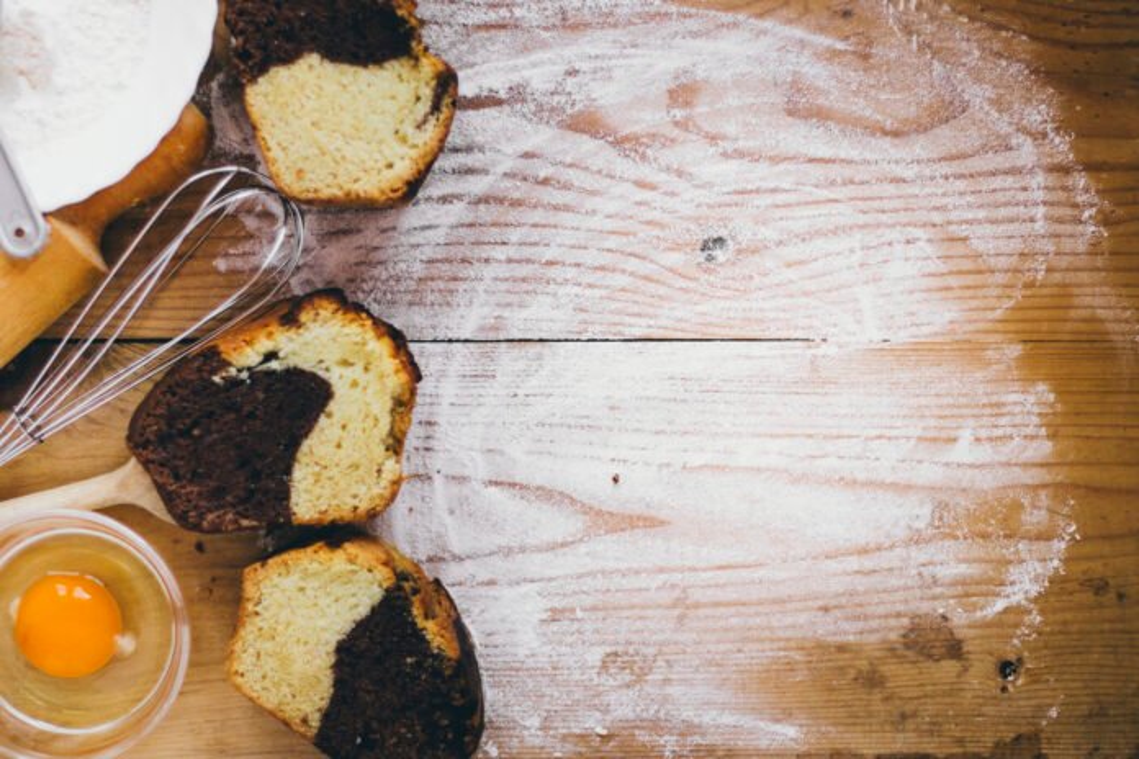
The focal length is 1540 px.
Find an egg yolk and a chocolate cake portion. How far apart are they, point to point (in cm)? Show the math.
Egg yolk: pixel (67, 625), depth: about 52.6 cm
Chocolate cake portion: pixel (282, 421), depth: about 52.1 cm
Difference in the image plane: about 10.2 cm
Depth difference = 52.6 - 52.1 = 0.5 cm
Total distance = sqrt(difference in the image plane^2 + depth difference^2) = sqrt(10.2^2 + 0.5^2) = 10.2 cm
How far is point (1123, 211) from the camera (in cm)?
56.6
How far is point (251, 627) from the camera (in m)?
0.528
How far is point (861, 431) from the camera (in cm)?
56.5
